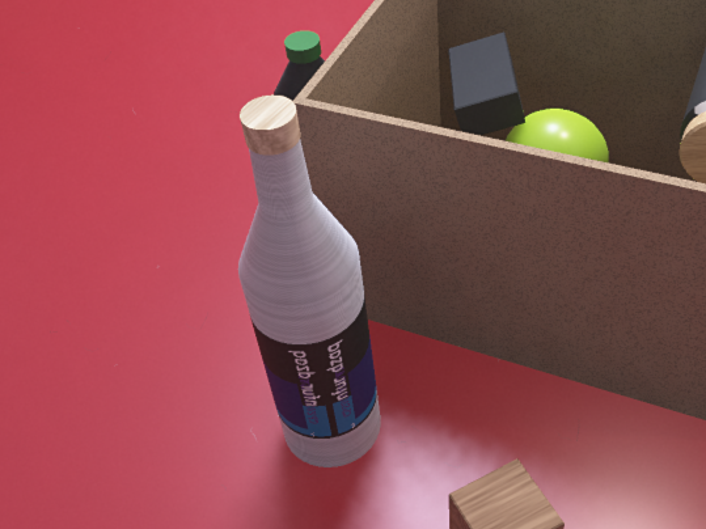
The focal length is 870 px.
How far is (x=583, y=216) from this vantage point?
56.0cm

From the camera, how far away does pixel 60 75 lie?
1.05m

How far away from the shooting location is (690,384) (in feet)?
2.06

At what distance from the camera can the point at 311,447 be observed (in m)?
0.64

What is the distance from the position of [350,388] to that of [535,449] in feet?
0.52

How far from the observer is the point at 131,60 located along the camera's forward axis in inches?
41.80

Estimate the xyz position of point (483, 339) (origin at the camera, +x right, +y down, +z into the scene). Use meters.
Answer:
(0.106, 0.061, 0.698)

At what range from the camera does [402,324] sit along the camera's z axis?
0.73m

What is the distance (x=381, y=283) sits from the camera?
0.70 meters

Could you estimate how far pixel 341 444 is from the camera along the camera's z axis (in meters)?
0.63

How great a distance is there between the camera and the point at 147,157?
36.62 inches

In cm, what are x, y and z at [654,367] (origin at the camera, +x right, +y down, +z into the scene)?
(22.1, 7.6, 63.3)

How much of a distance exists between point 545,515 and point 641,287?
16.4 centimetres

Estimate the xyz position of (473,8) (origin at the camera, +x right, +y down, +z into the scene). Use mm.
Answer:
(109, -232, 784)
